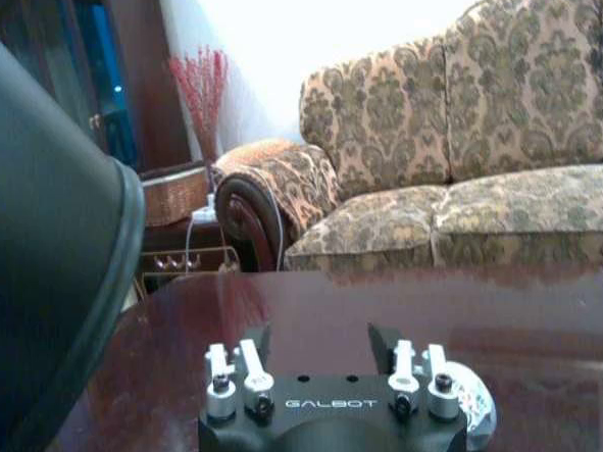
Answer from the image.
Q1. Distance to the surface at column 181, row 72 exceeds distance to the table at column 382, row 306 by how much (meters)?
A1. Something like 1.72 metres.

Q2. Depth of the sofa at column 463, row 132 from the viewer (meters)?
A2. Roughly 1.42 metres from the viewpoint.

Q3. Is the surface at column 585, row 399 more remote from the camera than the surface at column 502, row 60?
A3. no

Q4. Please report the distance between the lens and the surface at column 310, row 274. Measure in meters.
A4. I'd estimate 0.74 metres.

